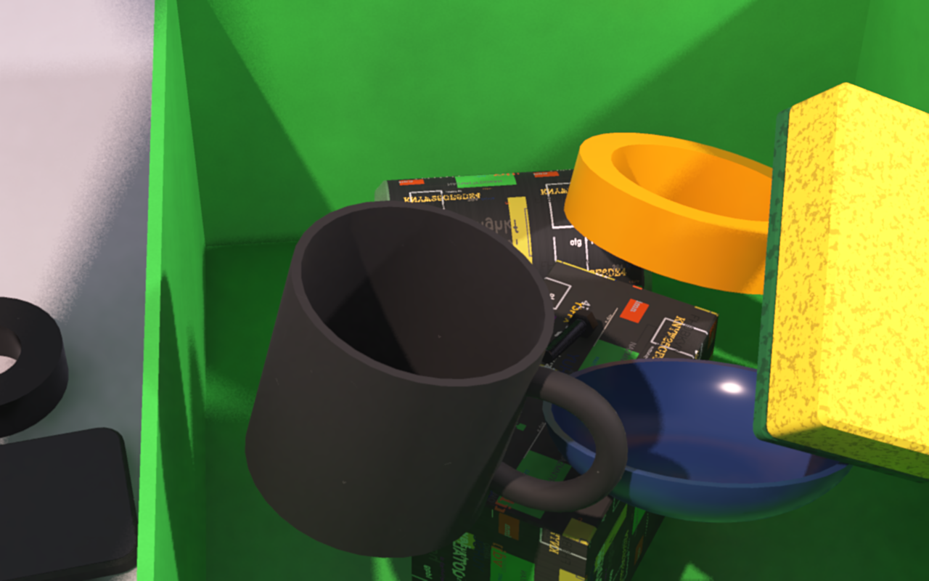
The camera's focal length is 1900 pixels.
> Depth reading at the bolt seen at x=570, y=334? Use meters. Reply in plain English.
Its depth is about 0.695 m.
> Which sits in front relative to the camera, the spot at pixel x=555, y=372 or the bowl seen at x=693, y=442? Reply in plain English.
I'd say the spot at pixel x=555, y=372.
> What's nearer the camera in this picture, the mug seen at x=400, y=431 or the spot at pixel x=724, y=357? Reply in plain English.
It looks like the mug seen at x=400, y=431 is nearer.
> How far apart are the mug seen at x=400, y=431 and the spot at pixel x=630, y=433 in real space, point to point? Use meters. Reply in plain English.
Estimated: 0.135 m.
> Distance from camera to the spot at pixel x=109, y=482: does it exceed 1 m? True or false?
false
